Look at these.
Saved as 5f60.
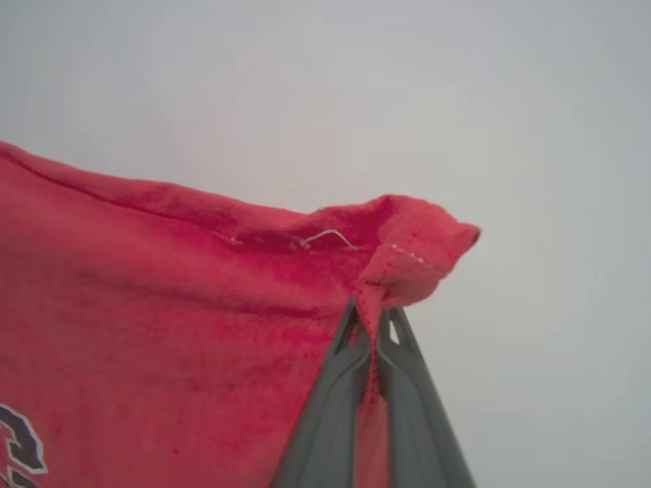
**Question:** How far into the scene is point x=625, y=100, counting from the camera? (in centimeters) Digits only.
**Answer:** 26.8

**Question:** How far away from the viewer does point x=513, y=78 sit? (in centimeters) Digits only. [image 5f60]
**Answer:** 28.5

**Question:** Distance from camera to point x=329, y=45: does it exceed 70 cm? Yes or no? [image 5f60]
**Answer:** No.

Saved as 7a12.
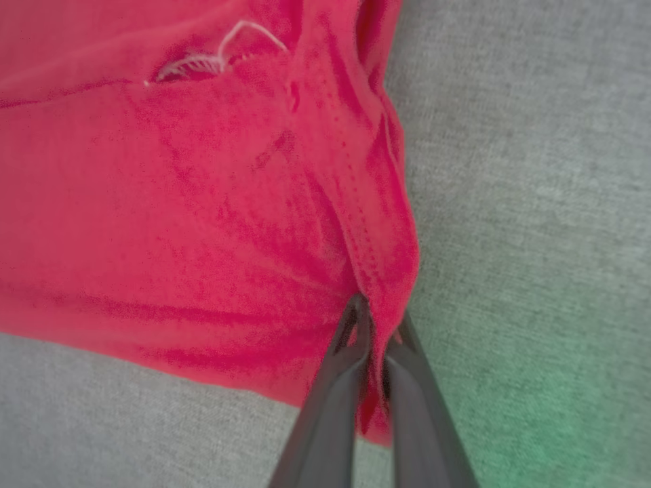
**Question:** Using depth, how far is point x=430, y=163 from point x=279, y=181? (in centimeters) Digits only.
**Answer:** 4.4

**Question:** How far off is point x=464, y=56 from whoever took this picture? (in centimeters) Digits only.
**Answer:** 9.0

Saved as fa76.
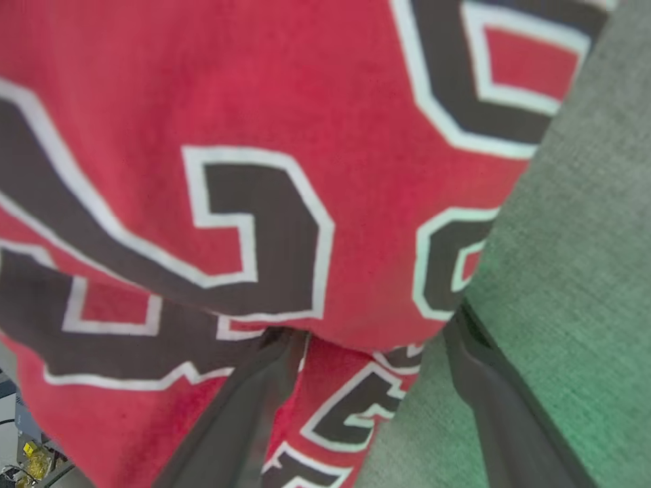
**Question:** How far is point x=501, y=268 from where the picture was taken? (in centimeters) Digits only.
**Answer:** 7.4

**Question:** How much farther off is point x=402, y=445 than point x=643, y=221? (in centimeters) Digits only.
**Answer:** 3.1

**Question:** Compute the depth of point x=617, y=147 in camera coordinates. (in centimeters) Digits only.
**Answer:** 6.3

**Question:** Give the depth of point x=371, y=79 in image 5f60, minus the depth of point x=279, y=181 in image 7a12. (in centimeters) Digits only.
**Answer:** 20.7

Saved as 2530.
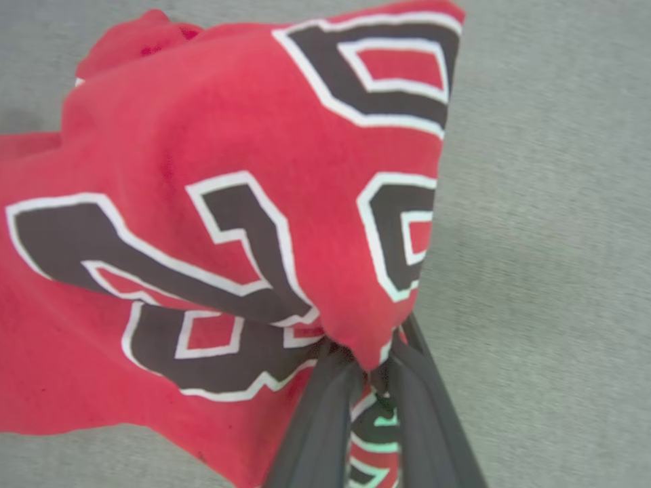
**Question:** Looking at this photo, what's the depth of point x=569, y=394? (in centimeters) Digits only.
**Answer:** 17.2

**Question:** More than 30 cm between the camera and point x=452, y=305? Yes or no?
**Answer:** No.

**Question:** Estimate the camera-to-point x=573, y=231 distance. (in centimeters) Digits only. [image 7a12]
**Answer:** 8.2

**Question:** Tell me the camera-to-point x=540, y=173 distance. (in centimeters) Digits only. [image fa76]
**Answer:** 6.8

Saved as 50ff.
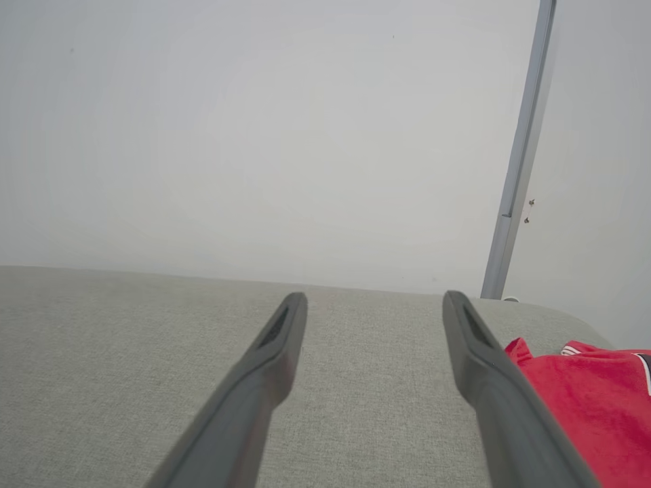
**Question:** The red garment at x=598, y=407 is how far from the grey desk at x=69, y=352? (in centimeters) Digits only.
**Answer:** 49.5

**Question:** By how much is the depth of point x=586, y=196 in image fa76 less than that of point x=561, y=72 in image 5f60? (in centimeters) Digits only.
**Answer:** 20.9

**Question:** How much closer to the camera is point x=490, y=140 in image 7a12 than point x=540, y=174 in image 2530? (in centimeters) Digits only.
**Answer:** 9.8

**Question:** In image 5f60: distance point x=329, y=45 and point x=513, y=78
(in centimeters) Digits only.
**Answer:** 17.2

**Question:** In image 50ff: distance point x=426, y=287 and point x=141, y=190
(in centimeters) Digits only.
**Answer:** 58.0

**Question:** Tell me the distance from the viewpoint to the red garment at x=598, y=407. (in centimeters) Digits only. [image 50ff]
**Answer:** 25.0

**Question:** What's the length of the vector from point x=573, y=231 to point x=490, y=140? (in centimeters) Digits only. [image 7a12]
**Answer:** 3.3

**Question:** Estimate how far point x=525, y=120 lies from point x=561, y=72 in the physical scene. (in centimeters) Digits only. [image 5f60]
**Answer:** 5.1

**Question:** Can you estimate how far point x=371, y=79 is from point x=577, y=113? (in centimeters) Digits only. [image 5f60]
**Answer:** 19.2

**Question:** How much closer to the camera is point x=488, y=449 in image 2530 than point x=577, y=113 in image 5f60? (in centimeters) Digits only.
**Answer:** 10.9

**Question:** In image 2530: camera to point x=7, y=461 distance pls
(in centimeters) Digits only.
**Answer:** 18.4

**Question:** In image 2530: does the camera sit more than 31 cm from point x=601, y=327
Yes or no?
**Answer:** No.

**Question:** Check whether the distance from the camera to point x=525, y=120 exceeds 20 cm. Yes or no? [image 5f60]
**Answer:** Yes.

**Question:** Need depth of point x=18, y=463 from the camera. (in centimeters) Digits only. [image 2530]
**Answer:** 18.3

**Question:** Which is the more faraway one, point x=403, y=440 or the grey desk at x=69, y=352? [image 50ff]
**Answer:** grey desk at x=69, y=352

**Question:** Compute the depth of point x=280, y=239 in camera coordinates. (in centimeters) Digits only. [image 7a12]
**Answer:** 10.0

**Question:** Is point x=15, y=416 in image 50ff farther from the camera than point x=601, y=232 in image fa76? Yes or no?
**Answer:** Yes.

